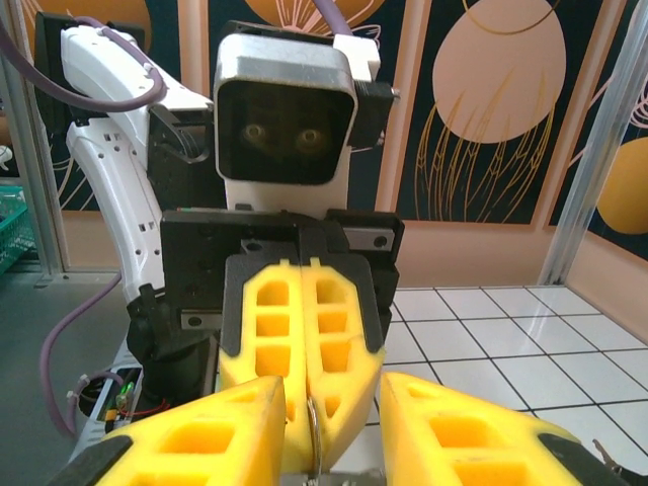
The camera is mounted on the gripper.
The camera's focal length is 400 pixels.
Please determine how far apart the surface at (339, 341) and the surface at (415, 157) are.
67.5 cm

Is the surface at (339, 341) at a shallower depth than the surface at (192, 192)?
yes

farther from camera: the surface at (377, 451) or the surface at (627, 230)?
the surface at (627, 230)

